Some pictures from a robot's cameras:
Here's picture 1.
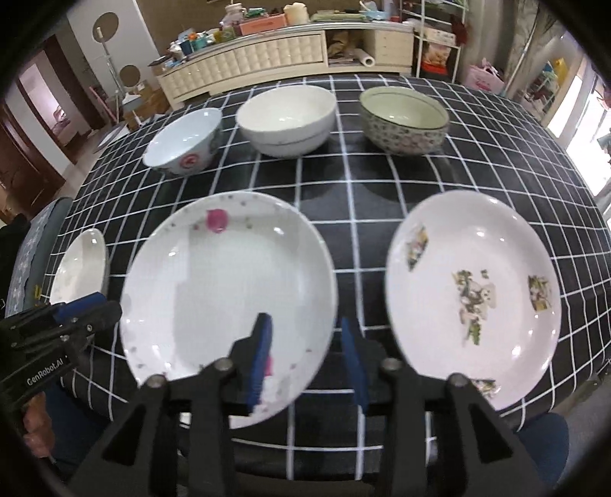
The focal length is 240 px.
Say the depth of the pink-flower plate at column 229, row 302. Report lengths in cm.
Approx. 17.8 centimetres

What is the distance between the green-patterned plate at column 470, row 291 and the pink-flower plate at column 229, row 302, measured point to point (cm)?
Approx. 19.6 centimetres

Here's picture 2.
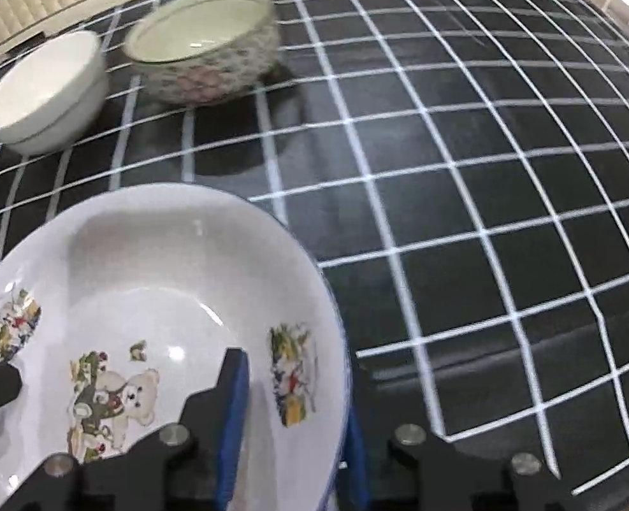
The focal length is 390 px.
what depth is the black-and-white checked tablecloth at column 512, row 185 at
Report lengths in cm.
Approx. 20.1 centimetres

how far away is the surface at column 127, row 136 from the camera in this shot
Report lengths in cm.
Approx. 24.2 centimetres

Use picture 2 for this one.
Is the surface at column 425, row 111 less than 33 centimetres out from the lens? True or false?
True

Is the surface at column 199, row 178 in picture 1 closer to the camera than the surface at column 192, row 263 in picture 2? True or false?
False

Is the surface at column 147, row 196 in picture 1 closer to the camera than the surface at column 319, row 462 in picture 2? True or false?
False

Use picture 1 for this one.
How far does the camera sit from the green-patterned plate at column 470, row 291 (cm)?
Approx. 15.4 centimetres

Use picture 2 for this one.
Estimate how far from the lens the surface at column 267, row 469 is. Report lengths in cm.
Approx. 10.4 centimetres

